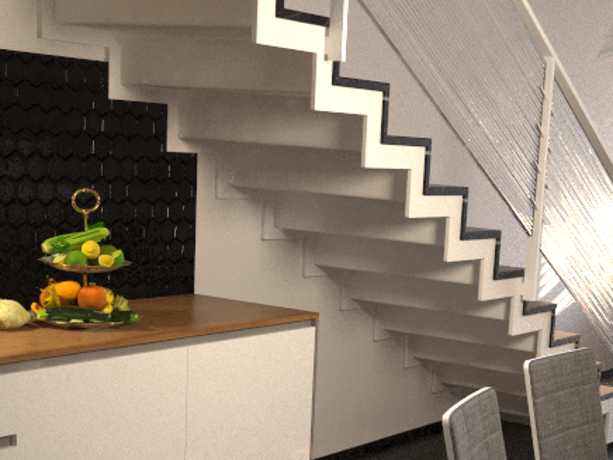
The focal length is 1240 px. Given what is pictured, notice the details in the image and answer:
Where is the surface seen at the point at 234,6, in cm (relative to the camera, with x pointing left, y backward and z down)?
(20, -382, -64)

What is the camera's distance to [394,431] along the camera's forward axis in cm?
622

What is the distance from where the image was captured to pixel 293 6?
529 cm

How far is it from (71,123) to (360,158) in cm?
102

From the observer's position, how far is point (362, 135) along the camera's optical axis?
13.8ft

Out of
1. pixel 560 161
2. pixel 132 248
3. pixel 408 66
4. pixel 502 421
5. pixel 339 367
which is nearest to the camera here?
pixel 408 66

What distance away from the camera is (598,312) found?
5.79 m

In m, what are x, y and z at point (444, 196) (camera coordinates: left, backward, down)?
(-0.51, -4.64, -0.12)

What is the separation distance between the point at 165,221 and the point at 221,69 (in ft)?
2.44

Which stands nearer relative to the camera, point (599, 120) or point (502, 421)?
point (502, 421)

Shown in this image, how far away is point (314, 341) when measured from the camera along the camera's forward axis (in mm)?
4541

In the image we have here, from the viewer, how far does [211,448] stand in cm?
412

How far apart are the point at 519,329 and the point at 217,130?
156 centimetres

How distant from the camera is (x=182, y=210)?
481 cm

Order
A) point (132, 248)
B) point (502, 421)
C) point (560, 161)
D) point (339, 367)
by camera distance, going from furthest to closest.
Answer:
1. point (502, 421)
2. point (339, 367)
3. point (560, 161)
4. point (132, 248)

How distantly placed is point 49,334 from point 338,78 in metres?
1.19

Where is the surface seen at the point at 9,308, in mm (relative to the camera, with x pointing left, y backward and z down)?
(878, -3813, 240)

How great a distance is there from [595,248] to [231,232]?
68.2 inches

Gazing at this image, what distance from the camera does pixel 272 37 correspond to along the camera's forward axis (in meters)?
3.76

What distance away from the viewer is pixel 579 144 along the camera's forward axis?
5429 mm

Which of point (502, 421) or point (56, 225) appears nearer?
point (56, 225)

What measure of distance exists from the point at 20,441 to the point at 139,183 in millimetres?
1387

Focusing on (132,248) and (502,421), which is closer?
(132,248)
